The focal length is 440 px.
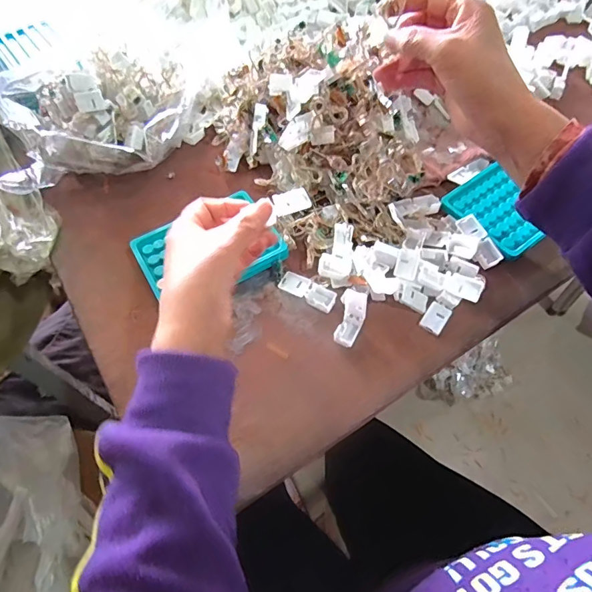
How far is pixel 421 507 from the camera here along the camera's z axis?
1.821 ft

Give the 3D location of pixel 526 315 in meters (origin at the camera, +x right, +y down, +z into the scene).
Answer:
(0.546, 0.047, 1.034)

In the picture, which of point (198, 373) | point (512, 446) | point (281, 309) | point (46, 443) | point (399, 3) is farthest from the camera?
point (512, 446)

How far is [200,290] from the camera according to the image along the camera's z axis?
293 millimetres

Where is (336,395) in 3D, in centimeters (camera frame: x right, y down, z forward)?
(3.4, 8.3, 36.4)

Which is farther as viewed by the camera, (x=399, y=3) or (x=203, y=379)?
(x=399, y=3)

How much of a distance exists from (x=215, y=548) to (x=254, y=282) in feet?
0.786

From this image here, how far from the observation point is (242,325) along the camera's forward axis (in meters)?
0.403

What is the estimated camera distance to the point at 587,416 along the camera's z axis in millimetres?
1019

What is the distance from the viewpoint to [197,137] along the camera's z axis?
542mm

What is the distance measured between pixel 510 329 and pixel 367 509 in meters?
0.687

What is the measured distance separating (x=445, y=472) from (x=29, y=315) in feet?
1.880

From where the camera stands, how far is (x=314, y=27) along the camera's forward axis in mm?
659

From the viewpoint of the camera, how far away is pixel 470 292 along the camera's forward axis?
0.387m

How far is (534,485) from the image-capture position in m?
1.018

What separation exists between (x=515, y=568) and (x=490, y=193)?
0.347 m

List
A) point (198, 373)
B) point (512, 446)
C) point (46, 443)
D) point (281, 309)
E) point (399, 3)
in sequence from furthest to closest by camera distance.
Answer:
point (512, 446)
point (46, 443)
point (281, 309)
point (399, 3)
point (198, 373)

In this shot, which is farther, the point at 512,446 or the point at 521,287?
the point at 512,446

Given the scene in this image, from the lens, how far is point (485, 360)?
1.071m

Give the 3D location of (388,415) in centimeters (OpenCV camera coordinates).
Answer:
(22.5, 29.2, 106.2)

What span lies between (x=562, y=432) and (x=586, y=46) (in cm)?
84.3

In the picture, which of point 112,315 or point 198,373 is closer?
point 198,373

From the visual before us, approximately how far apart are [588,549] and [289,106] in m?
0.460
